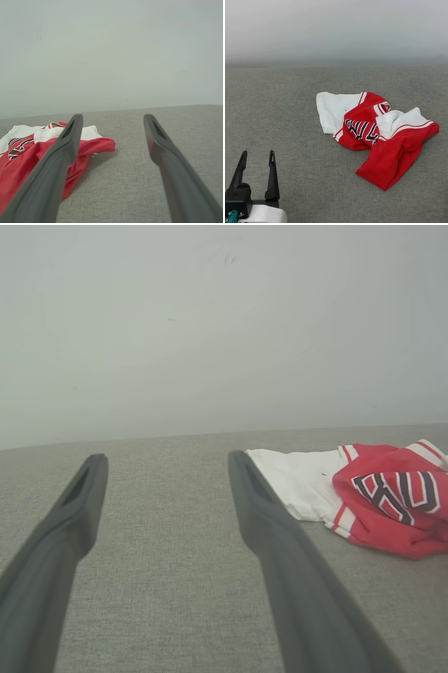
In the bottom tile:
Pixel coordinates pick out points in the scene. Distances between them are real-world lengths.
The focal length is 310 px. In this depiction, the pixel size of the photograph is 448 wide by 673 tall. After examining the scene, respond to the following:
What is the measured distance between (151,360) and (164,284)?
13.9cm

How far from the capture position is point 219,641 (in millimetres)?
203

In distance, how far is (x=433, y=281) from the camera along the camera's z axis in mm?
582

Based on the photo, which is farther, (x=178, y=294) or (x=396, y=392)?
(x=396, y=392)

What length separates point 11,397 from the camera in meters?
0.578

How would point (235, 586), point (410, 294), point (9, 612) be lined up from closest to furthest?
point (9, 612), point (235, 586), point (410, 294)

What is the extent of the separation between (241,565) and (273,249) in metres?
0.519

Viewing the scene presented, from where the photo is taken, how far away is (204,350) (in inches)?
23.05

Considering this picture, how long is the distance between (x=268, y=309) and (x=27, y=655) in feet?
1.985

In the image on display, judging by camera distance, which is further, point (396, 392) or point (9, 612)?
point (396, 392)

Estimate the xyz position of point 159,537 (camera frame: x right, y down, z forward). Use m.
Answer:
(-0.059, 0.081, 0.276)

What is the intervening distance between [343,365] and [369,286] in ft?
0.469

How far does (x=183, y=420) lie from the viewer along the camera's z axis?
2.117 ft

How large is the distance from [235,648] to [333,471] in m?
0.229

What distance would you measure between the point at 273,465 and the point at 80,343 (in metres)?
0.435

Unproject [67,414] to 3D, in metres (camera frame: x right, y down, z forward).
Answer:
(-0.333, -0.073, 0.611)

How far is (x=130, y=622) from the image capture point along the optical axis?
21.0 cm

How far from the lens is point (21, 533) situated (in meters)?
0.277

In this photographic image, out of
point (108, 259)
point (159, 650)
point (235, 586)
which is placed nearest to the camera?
point (159, 650)

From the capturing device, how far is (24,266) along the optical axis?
1.560 feet

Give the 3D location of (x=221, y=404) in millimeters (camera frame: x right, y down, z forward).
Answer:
(-8, -93, 639)

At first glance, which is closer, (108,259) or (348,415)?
(108,259)

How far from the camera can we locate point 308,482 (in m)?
0.346
